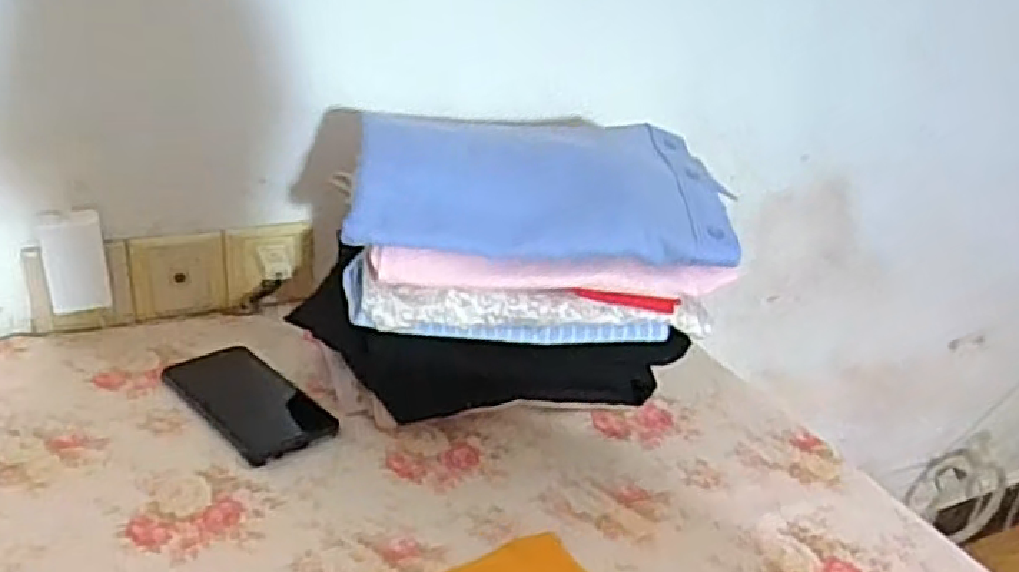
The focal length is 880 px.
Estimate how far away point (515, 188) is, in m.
0.68
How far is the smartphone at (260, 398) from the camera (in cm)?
73.1
